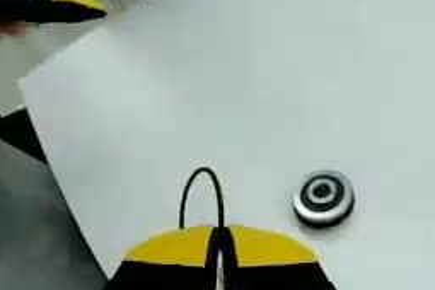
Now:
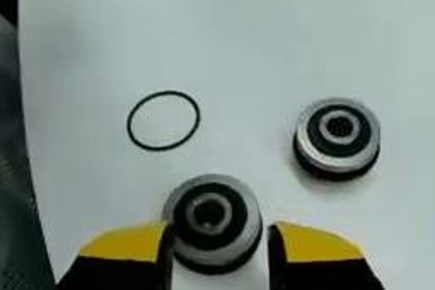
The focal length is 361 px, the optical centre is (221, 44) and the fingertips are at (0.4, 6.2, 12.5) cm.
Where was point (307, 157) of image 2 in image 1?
[302, 215]
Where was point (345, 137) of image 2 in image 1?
[327, 197]
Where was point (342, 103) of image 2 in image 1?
[321, 173]
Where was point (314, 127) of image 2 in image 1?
[304, 194]
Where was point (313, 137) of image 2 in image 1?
[304, 201]
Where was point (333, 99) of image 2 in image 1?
[315, 172]
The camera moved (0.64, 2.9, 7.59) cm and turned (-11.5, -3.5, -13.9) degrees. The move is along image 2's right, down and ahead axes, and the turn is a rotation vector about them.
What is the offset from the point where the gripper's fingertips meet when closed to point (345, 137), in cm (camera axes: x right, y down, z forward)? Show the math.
Same point in image 1: (327, 197)
Lens distortion: noticeable, but triangulation still works here
Without the rotation = (327, 197) rotated by (11.5, 3.5, 13.9) degrees = (314, 142)
Disparity in x = 314 - 345 = -31 px
Pixels from centre = 314 - 221 = 93 px
Depth = (focal length · move right - pixels from centre · move ahead) / disparity = (361 · 0.64 - 93 · 7.59) / (-31) = (231.04 - 705.87) / (-31) = -474.83 / (-31) = 15.3 cm
Right of the camera ≈ 5.6 cm
Down from the camera ≈ 4.2 cm
From the fingertips = (right, down, depth) - fingertips = (5.6, 4.2, 15.3) - (0.4, 6.2, 12.5) = (5.2, -2.0, 2.8) cm
Between the fingers? no
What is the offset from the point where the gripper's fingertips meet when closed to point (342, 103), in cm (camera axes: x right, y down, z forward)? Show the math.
Same point in image 1: (321, 173)
Lens distortion: noticeable, but triangulation still works here
Without the rotation = (321, 173) rotated by (11.5, 3.5, 13.9) degrees = (314, 119)
Disparity in x = 314 - 342 = -28 px
Pixels from centre = 314 - 221 = 93 px
Depth = (focal length · move right - pixels from centre · move ahead) / disparity = (361 · 0.64 - 93 · 7.59) / (-28) = (231.04 - 705.87) / (-28) = -474.83 / (-28) = 17.0 cm
Right of the camera ≈ 6.0 cm
Down from the camera ≈ 2.9 cm
From the fingertips = (right, down, depth) - fingertips = (6.0, 2.9, 17.0) - (0.4, 6.2, 12.5) = (5.6, -3.3, 4.5) cm
Between the fingers? no
